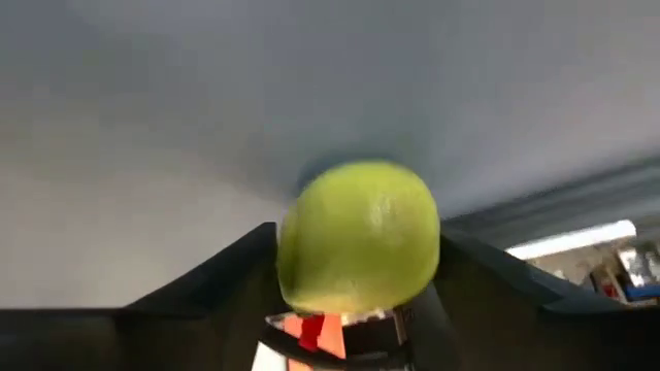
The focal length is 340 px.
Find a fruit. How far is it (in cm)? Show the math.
Location: (358, 248)
Endpoints: (279, 237), (438, 237)
Span in the image = 438 - 279 = 159 px
Real span ≈ 4.4 cm
Distance = focal length · real span / span in the image = 340 · 4.4 / 159 = 9.4 cm
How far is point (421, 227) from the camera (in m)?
0.09
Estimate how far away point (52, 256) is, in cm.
15.1
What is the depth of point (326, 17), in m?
0.07
